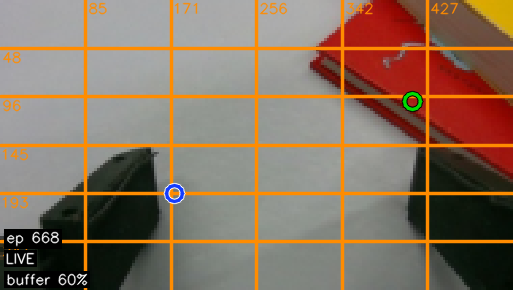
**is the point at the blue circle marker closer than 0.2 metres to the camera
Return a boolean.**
True

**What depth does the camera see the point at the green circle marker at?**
About 0.107 metres

